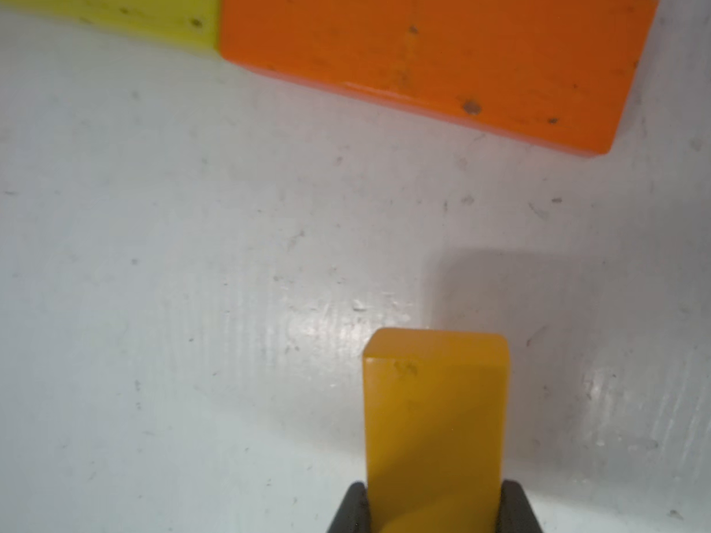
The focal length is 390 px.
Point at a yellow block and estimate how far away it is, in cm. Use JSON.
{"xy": [434, 375], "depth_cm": 7.4}
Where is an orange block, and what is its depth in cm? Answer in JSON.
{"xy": [492, 41], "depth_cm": 7.9}
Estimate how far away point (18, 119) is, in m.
0.111
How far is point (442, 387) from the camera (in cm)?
7.5
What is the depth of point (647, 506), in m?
0.107
